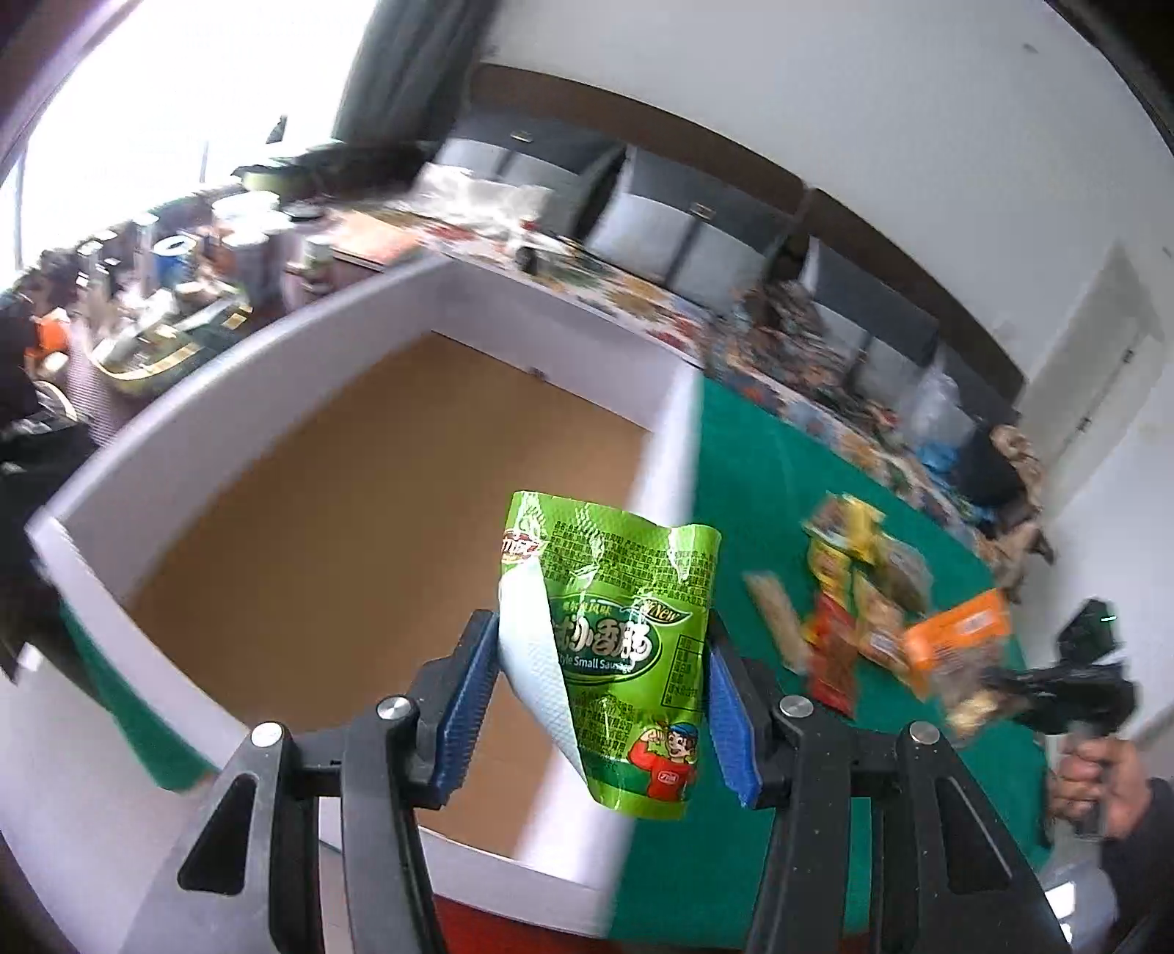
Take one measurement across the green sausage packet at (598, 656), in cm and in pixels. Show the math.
Physical size ≈ 4.5 cm
Opposite edges: (501, 647), (704, 666)
Size in pixels = sqrt((704 - 501)^2 + (666 - 647)^2) = 204 px
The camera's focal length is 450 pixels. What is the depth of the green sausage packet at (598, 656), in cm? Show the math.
Depth = focal length * physical size / size in pixels = 450 * 4.5 / 204 = 9.9 cm
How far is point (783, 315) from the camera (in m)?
1.231
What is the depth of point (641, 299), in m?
1.090
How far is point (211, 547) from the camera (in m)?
0.222
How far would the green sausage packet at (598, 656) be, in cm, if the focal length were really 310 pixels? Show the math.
Depth = focal length * physical size / size in pixels = 310 * 4.5 / 204 = 6.8 cm
